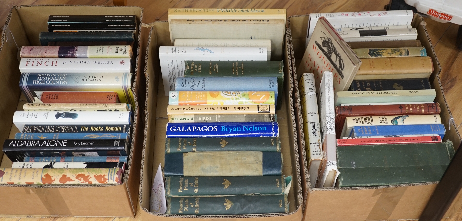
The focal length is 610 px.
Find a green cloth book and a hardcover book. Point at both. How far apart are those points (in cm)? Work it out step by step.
Green cloth book: pixel (228, 205), depth ≈ 110.9 cm
Hardcover book: pixel (64, 148), depth ≈ 115.7 cm
Offset across the image ≈ 32.4 cm
Depth offset = 115.7 - 110.9 = 4.8 cm
Distance = √(offset across the image² + depth offset²) = √(32.4² + 4.8²) = 32.8 cm
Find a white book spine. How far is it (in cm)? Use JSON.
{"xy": [70, 118], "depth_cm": 118.8}
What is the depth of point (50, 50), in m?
1.27
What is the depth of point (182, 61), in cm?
127.4
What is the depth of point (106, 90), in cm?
123.9
